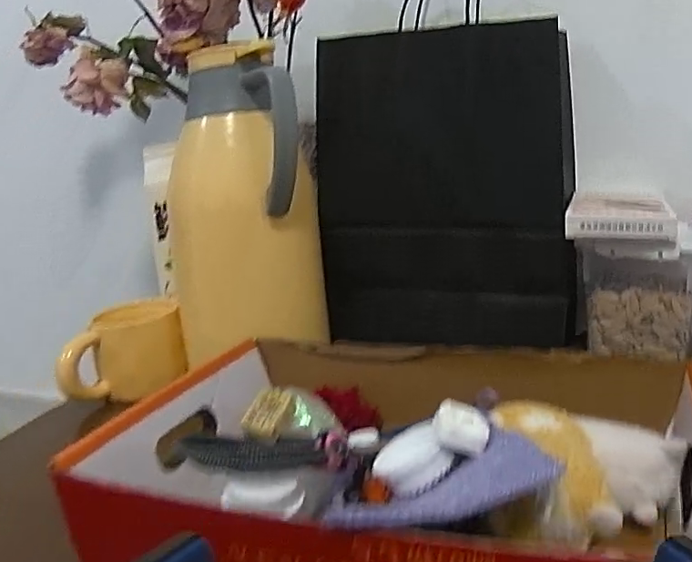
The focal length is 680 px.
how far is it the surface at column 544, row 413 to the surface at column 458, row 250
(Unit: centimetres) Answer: 33.2 centimetres
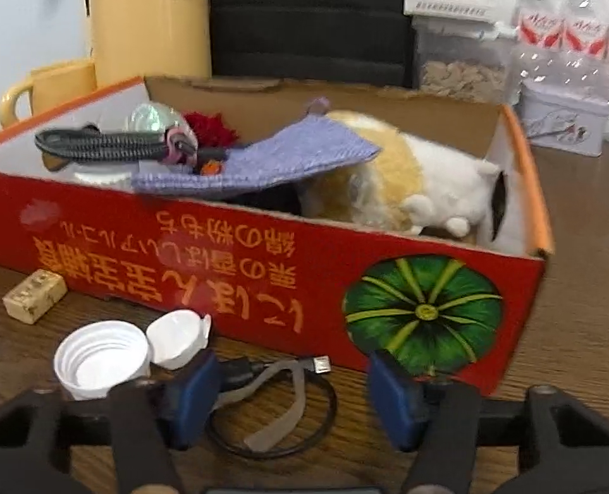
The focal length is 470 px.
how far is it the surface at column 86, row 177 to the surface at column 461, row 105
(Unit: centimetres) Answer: 26.8 centimetres
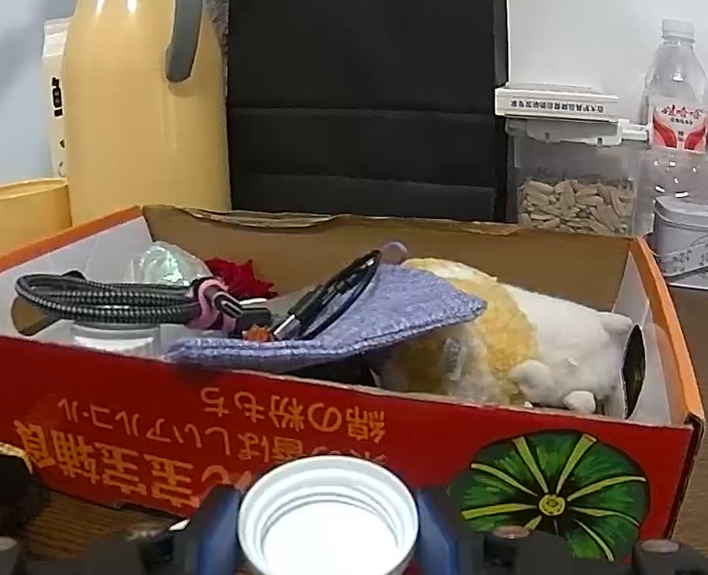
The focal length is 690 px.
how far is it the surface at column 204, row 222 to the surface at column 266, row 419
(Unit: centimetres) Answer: 27.5 centimetres
